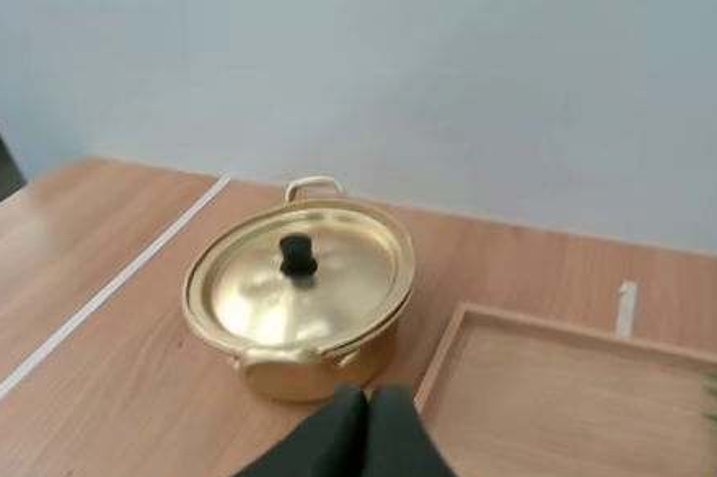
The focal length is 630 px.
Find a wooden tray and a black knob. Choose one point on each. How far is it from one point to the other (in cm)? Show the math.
Wooden tray: at (574, 428), depth ≈ 42.8 cm
Black knob: at (299, 262), depth ≈ 45.0 cm
Difference in the image plane ≈ 22.2 cm
Depth difference = 45.0 − 42.8 = 2.2 cm
Straight-line distance = √(difference in the image plane² + depth difference²) = √(22.2² + 2.2²) = 22.3 cm
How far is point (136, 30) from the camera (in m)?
0.63
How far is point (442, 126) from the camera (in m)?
0.59
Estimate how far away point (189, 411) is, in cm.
45.9
